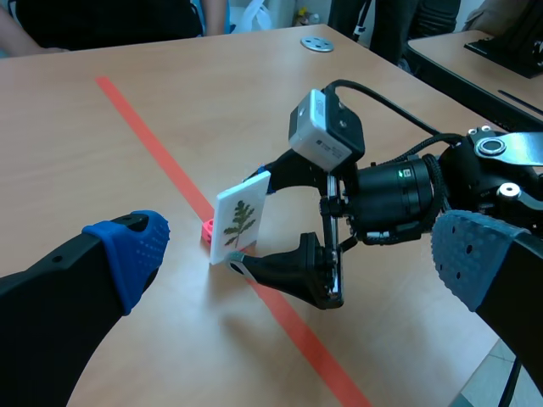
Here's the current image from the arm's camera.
**Question:** Which is nearer to the camera, would you say: the spot at column 475, row 169 or the spot at column 351, row 299?
**Answer:** Looks like the spot at column 475, row 169.

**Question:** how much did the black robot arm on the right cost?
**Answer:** can't tell from the photo

**Question:** The spot at column 183, row 85 is less than 90 cm from camera, true? (Y/N)
**Answer:** Y.

**Question:** depth from camera for the card near column 239, row 220
In cm, please.
**Answer:** Its depth is about 28.5 cm.

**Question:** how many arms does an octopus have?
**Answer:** eight arms

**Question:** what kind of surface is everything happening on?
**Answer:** a light wooden tabletop

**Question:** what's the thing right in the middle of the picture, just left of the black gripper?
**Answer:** it's a white square tile or card with a green leafy sprig on it.

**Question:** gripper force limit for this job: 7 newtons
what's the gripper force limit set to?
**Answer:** the gripper force limit is 7 newtons.

